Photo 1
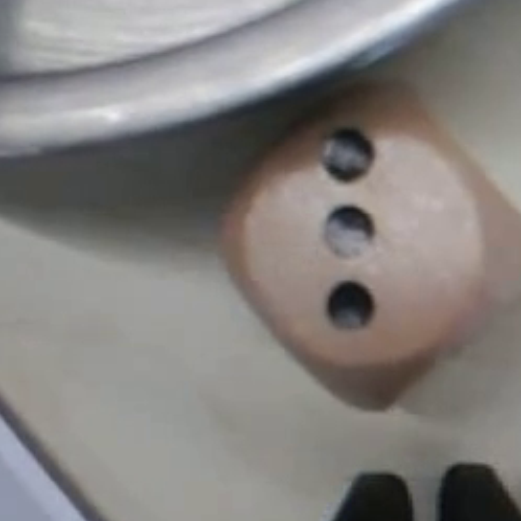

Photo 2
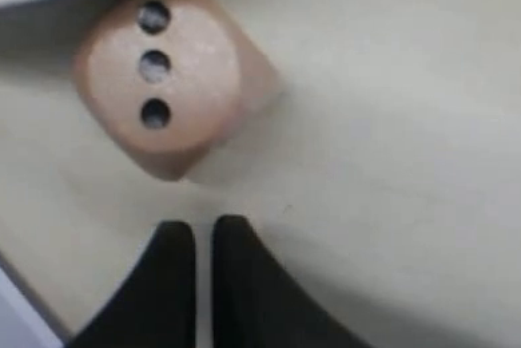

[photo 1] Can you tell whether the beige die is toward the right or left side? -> right
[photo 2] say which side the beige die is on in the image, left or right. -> left
